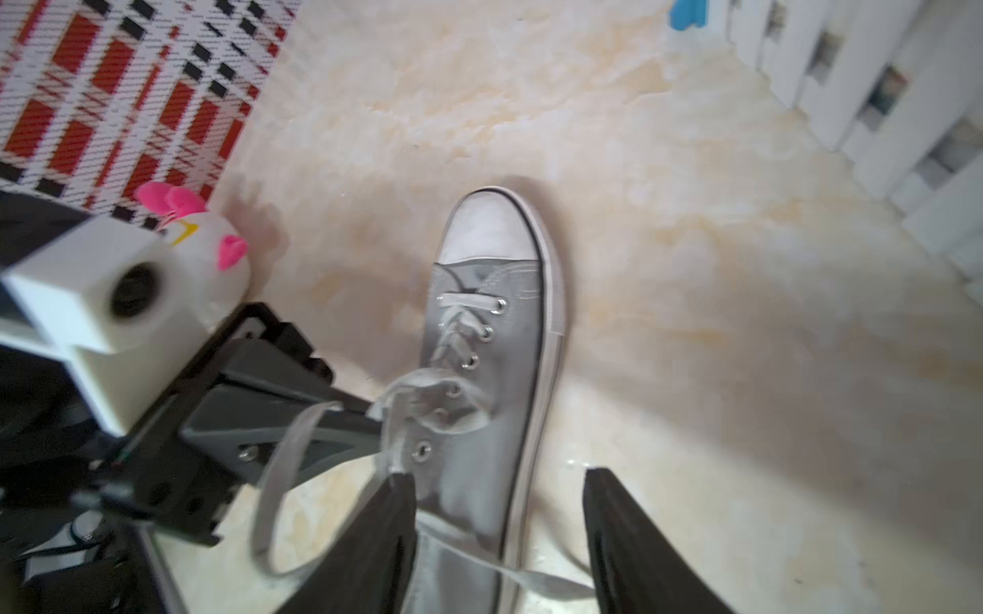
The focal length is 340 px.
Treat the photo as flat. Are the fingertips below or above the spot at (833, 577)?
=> above
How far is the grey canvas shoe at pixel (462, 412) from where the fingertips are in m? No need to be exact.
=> 0.08m
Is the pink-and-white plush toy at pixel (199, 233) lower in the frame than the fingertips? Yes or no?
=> no
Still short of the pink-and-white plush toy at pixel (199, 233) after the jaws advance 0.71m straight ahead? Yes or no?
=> no
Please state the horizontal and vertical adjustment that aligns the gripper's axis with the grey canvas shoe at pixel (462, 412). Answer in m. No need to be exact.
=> left 0.02m, down 0.04m
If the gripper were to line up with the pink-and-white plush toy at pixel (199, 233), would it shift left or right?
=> left
